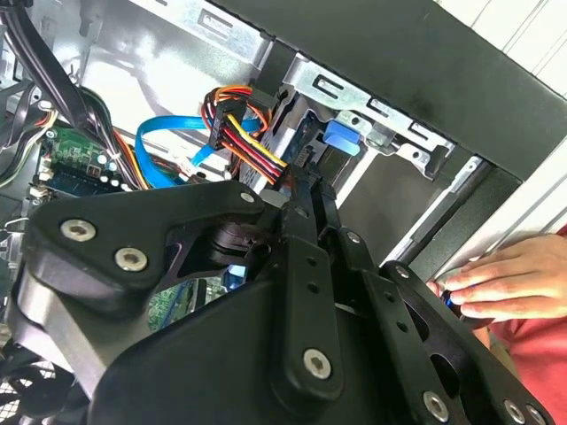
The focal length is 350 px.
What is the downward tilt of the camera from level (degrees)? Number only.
57
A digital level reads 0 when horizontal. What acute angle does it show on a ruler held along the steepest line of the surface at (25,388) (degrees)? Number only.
89
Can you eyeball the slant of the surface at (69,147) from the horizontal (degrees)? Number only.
3
